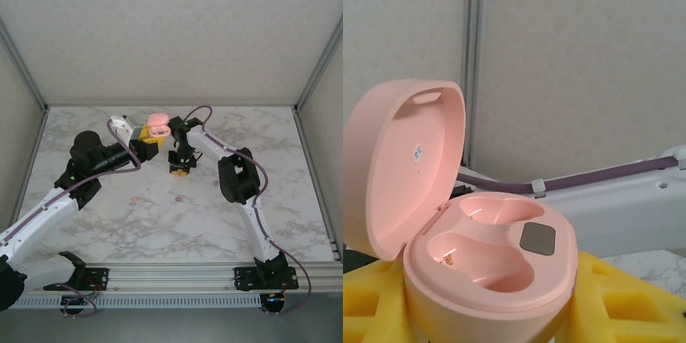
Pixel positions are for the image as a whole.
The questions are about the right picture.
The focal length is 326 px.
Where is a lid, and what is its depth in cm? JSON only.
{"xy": [401, 183], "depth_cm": 8.8}
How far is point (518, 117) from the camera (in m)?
0.820
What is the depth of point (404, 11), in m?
0.610
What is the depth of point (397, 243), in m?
0.077
